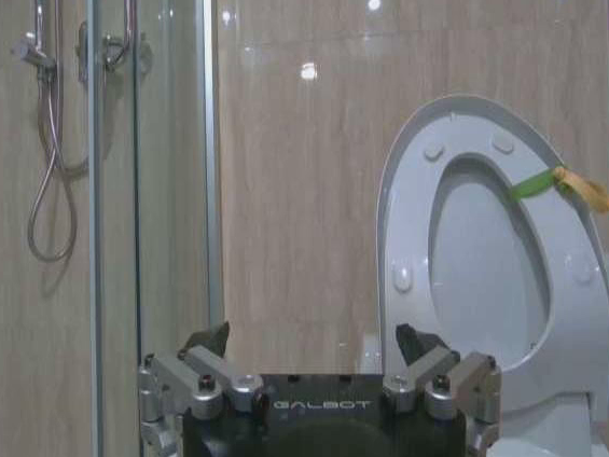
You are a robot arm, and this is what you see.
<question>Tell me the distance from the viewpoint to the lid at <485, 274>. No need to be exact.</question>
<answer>Maybe 67 cm.</answer>
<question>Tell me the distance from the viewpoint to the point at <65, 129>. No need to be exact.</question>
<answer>Maybe 105 cm.</answer>
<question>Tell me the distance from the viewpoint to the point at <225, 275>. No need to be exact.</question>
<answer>Maybe 103 cm.</answer>
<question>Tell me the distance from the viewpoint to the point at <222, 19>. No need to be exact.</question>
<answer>Maybe 102 cm.</answer>
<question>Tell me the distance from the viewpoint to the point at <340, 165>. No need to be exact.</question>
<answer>Maybe 100 cm.</answer>
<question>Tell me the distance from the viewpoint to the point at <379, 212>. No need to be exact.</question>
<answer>Maybe 67 cm.</answer>
